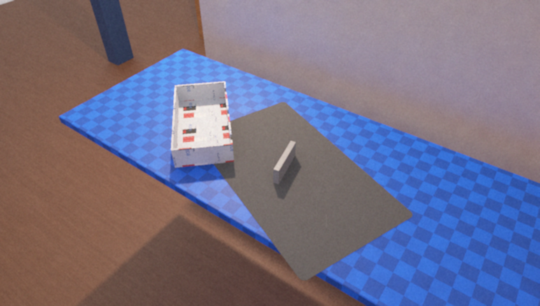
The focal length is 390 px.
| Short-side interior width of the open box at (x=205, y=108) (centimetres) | 16.5 |
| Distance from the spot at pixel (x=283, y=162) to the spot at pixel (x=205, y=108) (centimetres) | 42.1 |
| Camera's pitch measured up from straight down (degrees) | 48 |
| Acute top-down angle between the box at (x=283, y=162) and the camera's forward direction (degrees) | 24 |
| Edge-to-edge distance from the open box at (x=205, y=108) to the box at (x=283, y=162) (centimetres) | 14.1 |
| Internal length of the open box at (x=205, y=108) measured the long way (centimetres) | 33.1 |
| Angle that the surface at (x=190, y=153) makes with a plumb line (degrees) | 0 |
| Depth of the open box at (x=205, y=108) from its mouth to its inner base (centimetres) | 6.4 |
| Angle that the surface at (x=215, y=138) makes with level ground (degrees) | 0 |
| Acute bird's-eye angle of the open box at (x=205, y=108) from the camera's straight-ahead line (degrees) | 8 |
